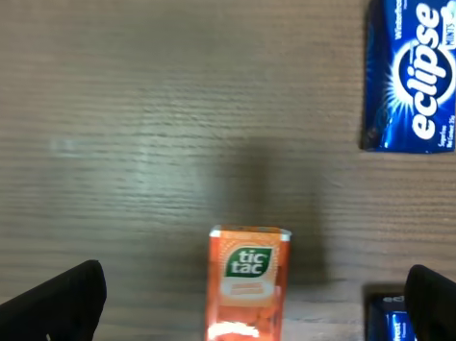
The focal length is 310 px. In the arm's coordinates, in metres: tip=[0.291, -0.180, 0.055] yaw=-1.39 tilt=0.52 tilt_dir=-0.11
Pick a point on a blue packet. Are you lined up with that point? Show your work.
Blue packet: at (414, 20)
Spot straight below the gripper: (236, 242)
Error right in the picture: about 0.077 m
Error up in the picture: about 0.107 m
Picture right, in the arm's axes = (cos(yaw), sin(yaw)) = (cos(-1.39), sin(-1.39)) = (0.180, -0.984)
Picture up, in the arm's axes = (-sin(yaw), cos(yaw)) = (0.984, 0.180)
Move = error right * picture right + error up * picture up = 0.077 * (0.180, -0.984) + 0.107 * (0.984, 0.180) = (0.119, -0.057) m
New position = tip + move = (0.291, -0.180) + (0.119, -0.057) = (0.410, -0.237) m
Length of the move = sqrt(0.119^2 + (-0.057)^2) = 0.132 m
Lined up (within 0.02 m)? 0.132 >= 0.02, so no
